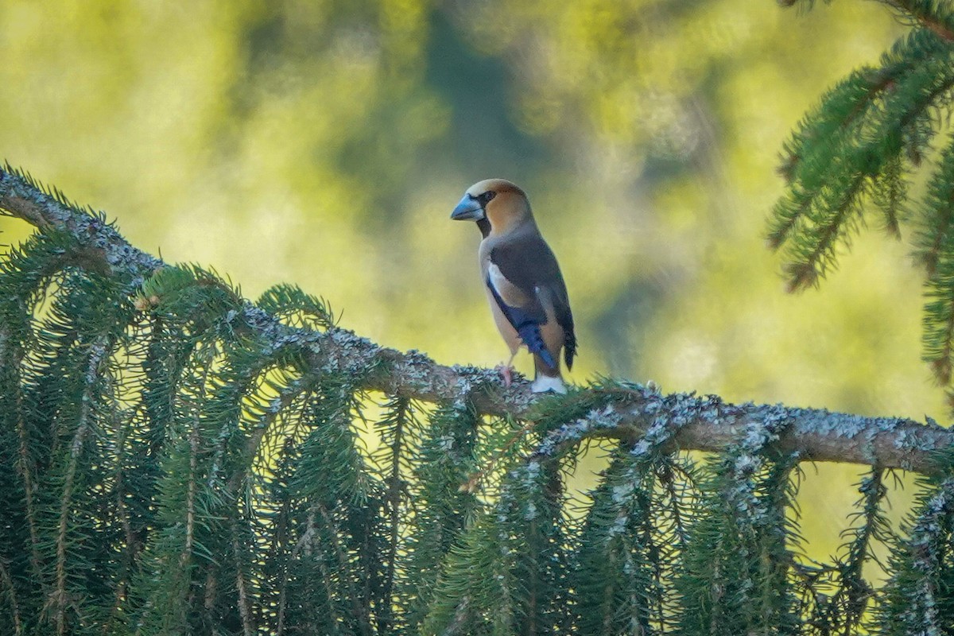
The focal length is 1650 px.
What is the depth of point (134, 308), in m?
0.984
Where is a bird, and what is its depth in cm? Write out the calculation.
Position in the image: (521, 281)
Endpoints: (486, 180), (559, 391)
Apparent size = √((559 - 486)² + (391 - 180)²) = 223 px
Real size ≈ 16.0 cm
Distance from the camera = focal length × real size / apparent size = 1650 × 16.0 / 223 = 118.4 cm
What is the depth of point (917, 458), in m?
0.888
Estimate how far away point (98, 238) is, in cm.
101.2
